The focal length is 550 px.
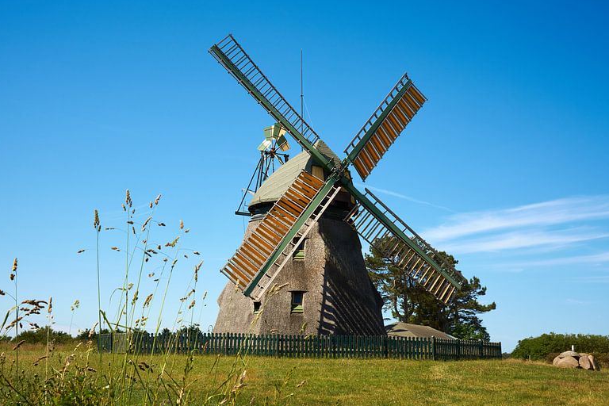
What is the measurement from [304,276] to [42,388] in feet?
48.6

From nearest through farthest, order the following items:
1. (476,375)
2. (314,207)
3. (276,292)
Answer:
1. (276,292)
2. (476,375)
3. (314,207)

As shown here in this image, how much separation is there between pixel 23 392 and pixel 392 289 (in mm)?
34411

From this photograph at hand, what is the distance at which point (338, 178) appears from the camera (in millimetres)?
18776

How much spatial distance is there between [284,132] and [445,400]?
1436 centimetres

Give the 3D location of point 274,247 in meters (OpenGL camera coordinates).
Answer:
(-0.92, -1.39, -17.12)

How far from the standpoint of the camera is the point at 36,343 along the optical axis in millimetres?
21777

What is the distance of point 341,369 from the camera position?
14.9 meters

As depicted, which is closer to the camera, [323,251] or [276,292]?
[276,292]

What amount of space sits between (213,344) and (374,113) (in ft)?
32.7

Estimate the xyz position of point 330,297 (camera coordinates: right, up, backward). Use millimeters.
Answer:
(890, -3272, -19057)

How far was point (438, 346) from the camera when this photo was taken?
1966cm

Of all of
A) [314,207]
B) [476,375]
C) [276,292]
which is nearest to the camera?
[276,292]

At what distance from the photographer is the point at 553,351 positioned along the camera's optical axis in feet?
102

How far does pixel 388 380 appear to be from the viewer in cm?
1332

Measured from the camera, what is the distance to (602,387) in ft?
44.6

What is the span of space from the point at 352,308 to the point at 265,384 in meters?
8.34

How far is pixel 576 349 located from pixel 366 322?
1643cm

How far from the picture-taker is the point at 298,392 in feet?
36.1

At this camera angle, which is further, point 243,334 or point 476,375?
point 243,334

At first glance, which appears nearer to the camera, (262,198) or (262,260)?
(262,260)

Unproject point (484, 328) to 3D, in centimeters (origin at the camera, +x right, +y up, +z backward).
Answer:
(1249, -870, -3819)

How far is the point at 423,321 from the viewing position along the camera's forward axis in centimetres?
3751
